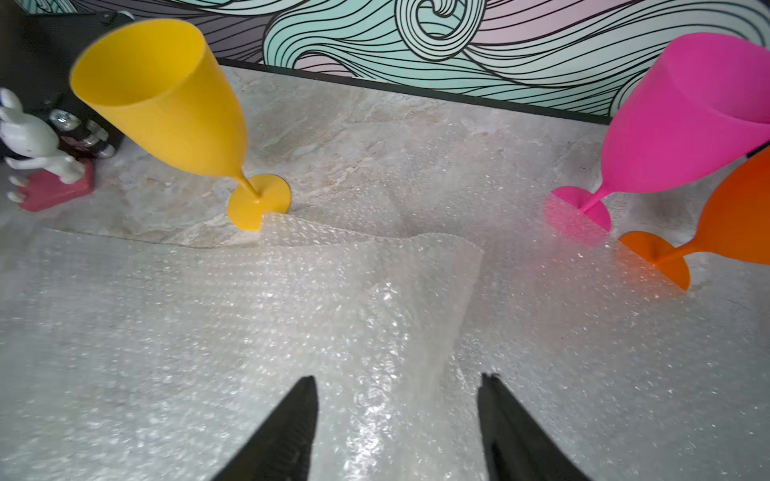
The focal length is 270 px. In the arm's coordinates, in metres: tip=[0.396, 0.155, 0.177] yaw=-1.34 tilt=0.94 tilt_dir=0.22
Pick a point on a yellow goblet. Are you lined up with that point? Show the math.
Yellow goblet: at (148, 75)
Spot straight below the gripper: (389, 389)
Offset right in the picture ≈ -0.186 m
Offset up in the picture ≈ 0.194 m
Picture right, in the arm's axes = (cos(yaw), sin(yaw)) = (cos(-1.34), sin(-1.34)) = (0.229, -0.973)
Picture up, in the arm's axes = (-sin(yaw), cos(yaw)) = (0.973, 0.229)
Move = offset right × picture right + offset up × picture up = -0.186 × (0.229, -0.973) + 0.194 × (0.973, 0.229) = (0.146, 0.225) m
Goal = tip + move = (0.396, 0.155) + (0.146, 0.225) = (0.542, 0.380) m
Length of the move = √(0.146² + 0.225²) = 0.268 m
Lined up (within 0.02 m)? 0.268 ≥ 0.02, so no
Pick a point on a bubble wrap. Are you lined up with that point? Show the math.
Bubble wrap: at (159, 343)
Spot straight below the gripper: (389, 389)
Offset right in the picture ≈ -0.221 m
Offset up in the picture ≈ 0.033 m
Picture right, in the arm's axes = (cos(yaw), sin(yaw)) = (cos(-1.34), sin(-1.34)) = (0.229, -0.973)
Picture up, in the arm's axes = (-sin(yaw), cos(yaw)) = (0.973, 0.229)
Move = offset right × picture right + offset up × picture up = -0.221 × (0.229, -0.973) + 0.033 × (0.973, 0.229) = (-0.019, 0.223) m
Goal = tip + move = (0.396, 0.155) + (-0.019, 0.223) = (0.377, 0.378) m
Length of the move = √((-0.019)² + 0.223²) = 0.224 m
Lined up (within 0.02 m)? 0.224 ≥ 0.02, so no
